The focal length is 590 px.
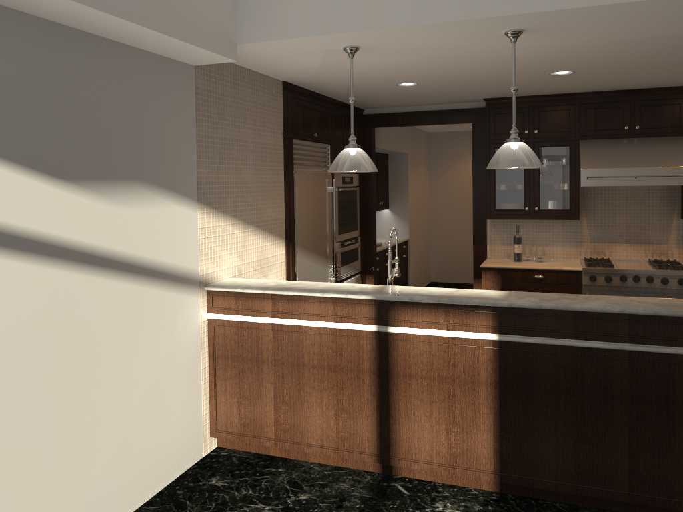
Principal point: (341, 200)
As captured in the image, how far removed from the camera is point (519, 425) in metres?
3.17

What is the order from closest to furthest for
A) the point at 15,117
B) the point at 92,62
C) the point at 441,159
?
the point at 15,117 → the point at 92,62 → the point at 441,159

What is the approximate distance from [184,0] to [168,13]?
17 cm

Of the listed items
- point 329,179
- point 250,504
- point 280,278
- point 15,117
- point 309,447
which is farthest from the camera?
point 329,179

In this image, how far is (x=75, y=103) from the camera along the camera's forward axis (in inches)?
109

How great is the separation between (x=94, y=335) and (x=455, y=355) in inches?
74.6

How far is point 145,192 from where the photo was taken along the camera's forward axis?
325 centimetres

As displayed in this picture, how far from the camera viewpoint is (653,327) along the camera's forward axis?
2927mm

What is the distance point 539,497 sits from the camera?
321 centimetres

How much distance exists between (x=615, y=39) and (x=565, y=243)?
3011 mm

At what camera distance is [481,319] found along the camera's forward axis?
10.6 feet

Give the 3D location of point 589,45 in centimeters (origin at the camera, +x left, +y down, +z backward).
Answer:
(-158, -99, -376)

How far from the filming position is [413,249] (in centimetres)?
900

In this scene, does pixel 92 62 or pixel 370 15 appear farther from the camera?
pixel 370 15

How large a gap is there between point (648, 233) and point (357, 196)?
301cm

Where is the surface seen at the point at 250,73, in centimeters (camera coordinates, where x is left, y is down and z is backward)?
(67, -94, -436)

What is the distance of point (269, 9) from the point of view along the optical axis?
3.50m

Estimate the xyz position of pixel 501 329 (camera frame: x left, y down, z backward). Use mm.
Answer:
(-864, 693, -3173)

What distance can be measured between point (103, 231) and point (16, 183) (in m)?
0.55

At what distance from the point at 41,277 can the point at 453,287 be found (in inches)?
307

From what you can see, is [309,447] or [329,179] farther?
[329,179]

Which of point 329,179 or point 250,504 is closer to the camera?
point 250,504

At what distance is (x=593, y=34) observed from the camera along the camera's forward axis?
3463 mm
